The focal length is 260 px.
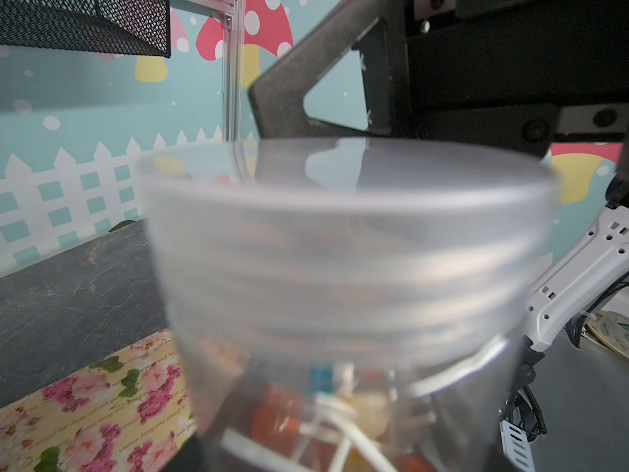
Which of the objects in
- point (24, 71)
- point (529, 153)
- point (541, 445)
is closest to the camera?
point (529, 153)

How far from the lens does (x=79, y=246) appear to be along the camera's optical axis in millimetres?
540

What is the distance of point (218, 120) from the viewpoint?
31.08 inches

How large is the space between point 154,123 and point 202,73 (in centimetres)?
17.4

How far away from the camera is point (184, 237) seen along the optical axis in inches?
2.62

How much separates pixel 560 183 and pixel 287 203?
0.652 meters

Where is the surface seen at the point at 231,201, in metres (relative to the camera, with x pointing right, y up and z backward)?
(-0.017, 0.007, -0.057)

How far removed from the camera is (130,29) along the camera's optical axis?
16.81 inches

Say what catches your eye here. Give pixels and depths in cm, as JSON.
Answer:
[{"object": "wall", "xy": [185, 98], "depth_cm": 66.9}]

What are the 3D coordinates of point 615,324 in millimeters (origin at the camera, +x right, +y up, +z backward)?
(751, -207, -593)

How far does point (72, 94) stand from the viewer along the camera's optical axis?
0.486m

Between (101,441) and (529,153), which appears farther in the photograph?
(101,441)

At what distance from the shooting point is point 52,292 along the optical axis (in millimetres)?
456

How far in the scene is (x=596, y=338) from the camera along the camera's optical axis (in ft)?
1.916

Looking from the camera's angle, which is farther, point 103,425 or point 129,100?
point 129,100

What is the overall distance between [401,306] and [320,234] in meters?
0.026

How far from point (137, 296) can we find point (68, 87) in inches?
13.70

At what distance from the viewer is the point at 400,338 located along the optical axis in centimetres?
6.1
